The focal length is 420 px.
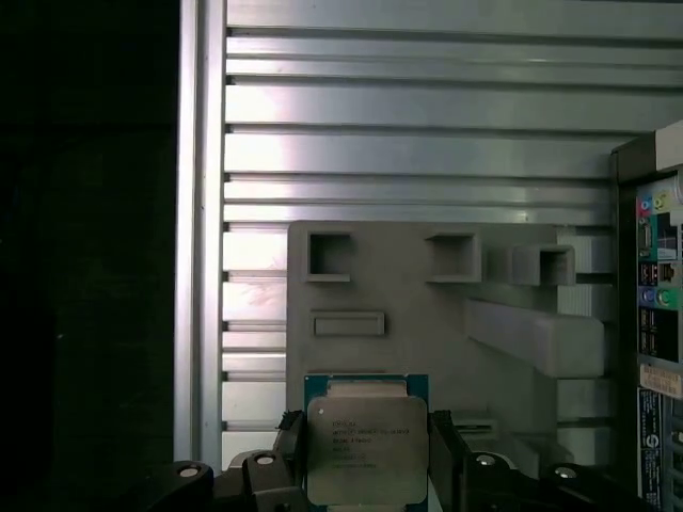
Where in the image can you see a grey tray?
(427, 341)

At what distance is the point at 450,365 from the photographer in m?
0.334

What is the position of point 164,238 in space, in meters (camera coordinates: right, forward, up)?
(-0.478, 1.149, 0.064)

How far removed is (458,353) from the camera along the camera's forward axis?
0.335 m

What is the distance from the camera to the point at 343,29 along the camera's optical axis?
0.342 m

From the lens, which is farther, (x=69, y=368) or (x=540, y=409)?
(x=69, y=368)

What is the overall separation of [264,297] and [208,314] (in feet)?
0.150

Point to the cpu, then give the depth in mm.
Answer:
(365, 432), 148 mm

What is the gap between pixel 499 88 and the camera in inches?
13.58

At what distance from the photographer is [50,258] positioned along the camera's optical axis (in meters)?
1.148

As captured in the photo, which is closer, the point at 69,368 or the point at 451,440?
the point at 451,440

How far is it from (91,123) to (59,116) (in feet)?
0.295

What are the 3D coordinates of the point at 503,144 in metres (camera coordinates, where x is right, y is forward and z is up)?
(0.133, 0.344, 0.096)

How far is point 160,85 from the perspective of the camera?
1.149 meters

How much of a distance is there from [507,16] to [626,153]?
0.147 metres

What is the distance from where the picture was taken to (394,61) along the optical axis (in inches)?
13.50

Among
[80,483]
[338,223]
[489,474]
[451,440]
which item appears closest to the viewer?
[489,474]

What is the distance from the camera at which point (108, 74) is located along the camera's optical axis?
114.9 cm

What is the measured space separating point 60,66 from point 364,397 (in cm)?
139.5

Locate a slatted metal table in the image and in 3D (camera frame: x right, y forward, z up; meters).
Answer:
(427, 107), at (0.071, 0.343, 0.126)

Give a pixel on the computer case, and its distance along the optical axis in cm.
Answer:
[653, 268], 31.4 cm
